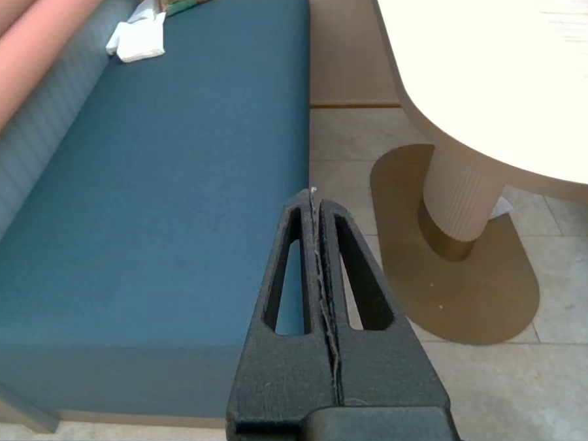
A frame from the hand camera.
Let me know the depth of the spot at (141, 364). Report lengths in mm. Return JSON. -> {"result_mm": 602}
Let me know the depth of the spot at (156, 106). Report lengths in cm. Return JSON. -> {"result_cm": 93.8}
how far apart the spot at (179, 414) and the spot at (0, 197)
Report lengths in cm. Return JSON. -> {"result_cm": 50.3}
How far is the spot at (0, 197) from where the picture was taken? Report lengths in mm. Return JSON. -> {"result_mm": 699}
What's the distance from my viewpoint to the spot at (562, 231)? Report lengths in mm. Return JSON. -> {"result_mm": 1350}
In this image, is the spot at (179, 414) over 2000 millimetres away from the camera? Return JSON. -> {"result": false}
